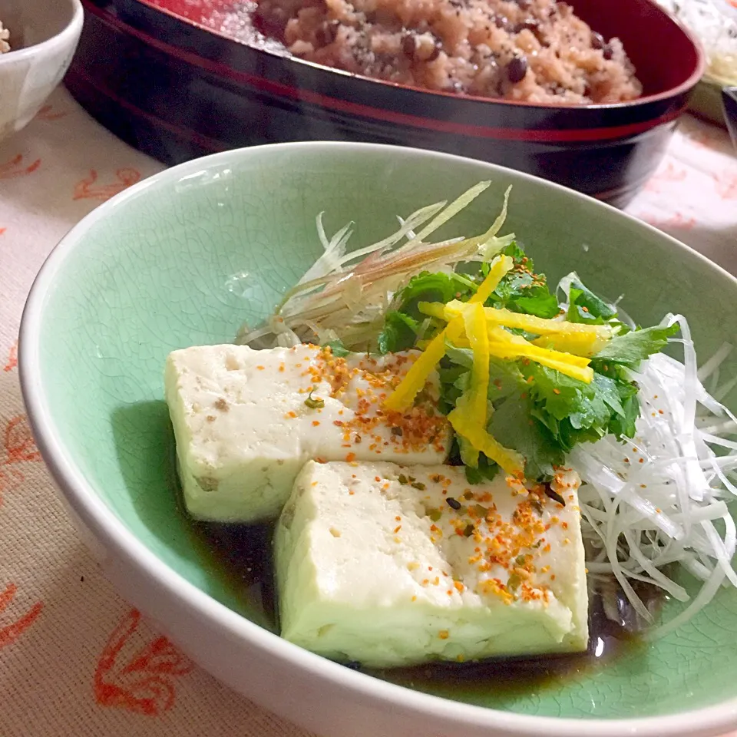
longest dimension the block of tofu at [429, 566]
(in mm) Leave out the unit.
58
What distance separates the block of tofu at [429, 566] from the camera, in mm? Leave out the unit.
212
